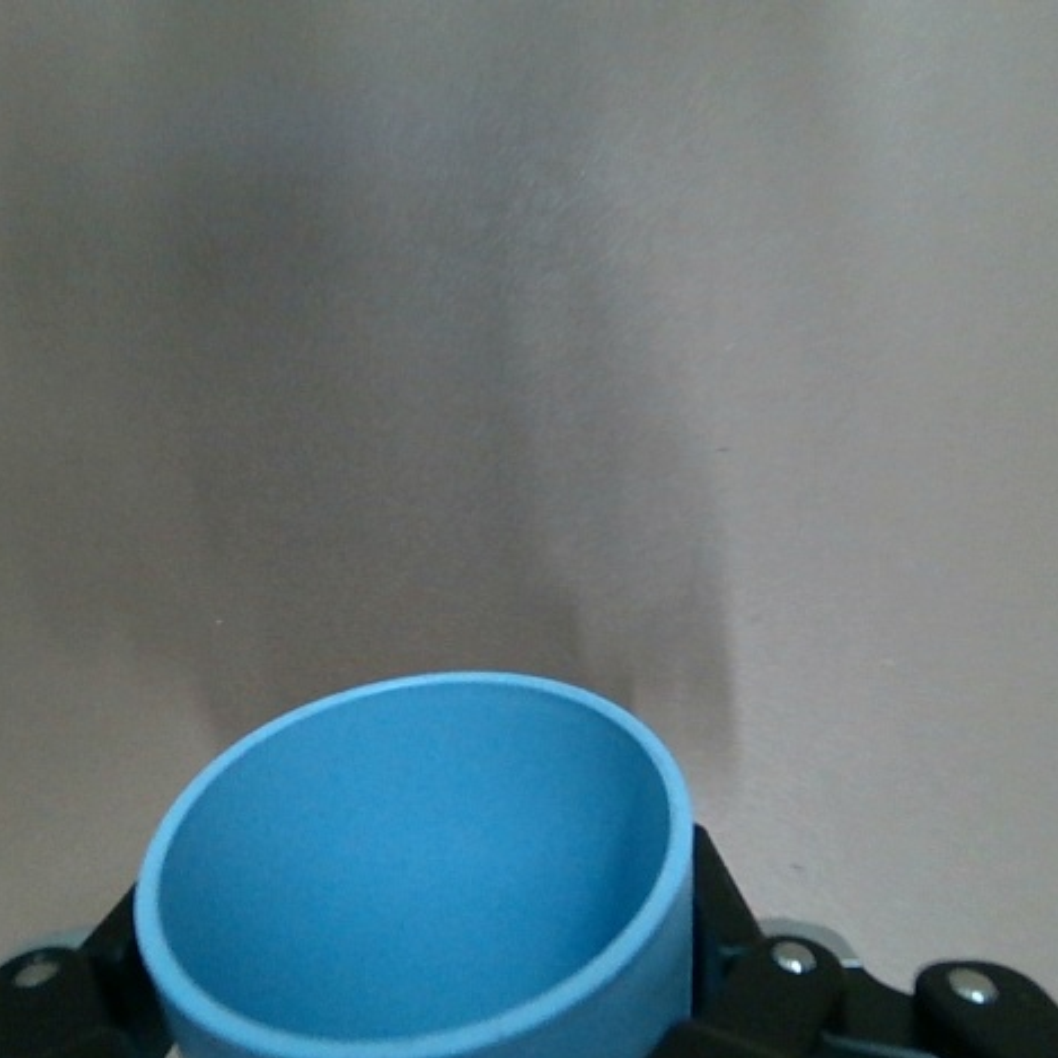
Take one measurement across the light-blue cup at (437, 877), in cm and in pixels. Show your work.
Physical size ≈ 7.4 cm
Edge pixels: (140, 877), (691, 877)
Size in pixels = 691 - 140 = 551 px
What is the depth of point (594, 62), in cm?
18.4
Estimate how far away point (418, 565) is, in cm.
18.0
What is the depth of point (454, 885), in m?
0.159
